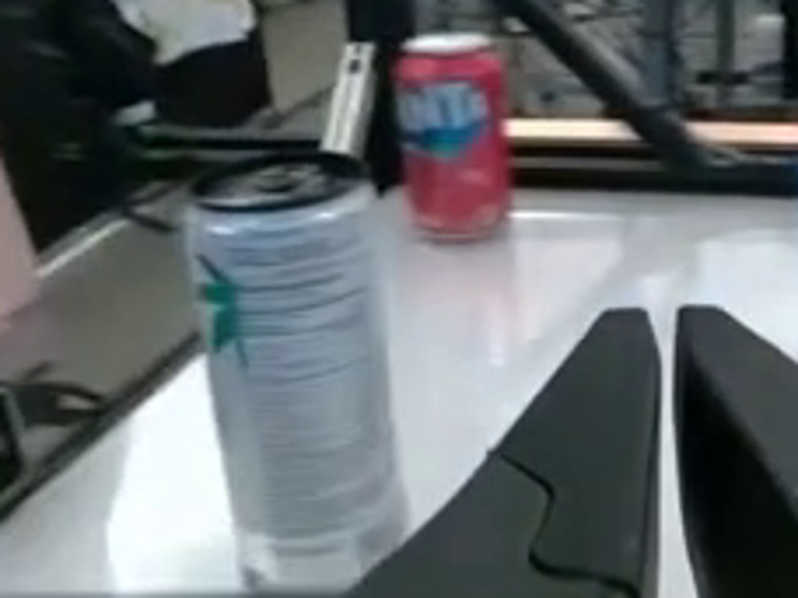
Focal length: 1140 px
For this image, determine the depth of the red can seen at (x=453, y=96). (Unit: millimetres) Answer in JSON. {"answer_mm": 677}
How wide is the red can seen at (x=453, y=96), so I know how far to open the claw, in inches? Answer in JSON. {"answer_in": 2.4}
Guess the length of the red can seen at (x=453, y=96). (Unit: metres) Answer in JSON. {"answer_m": 0.123}
